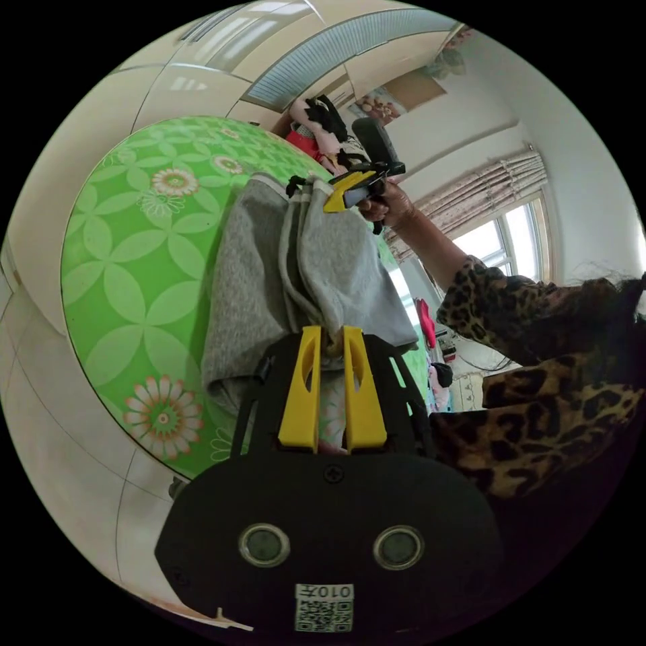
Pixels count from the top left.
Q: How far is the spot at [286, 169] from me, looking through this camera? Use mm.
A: 475 mm
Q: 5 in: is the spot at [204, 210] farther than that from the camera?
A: yes
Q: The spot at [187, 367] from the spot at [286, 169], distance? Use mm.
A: 647 mm
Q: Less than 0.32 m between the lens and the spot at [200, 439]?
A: yes
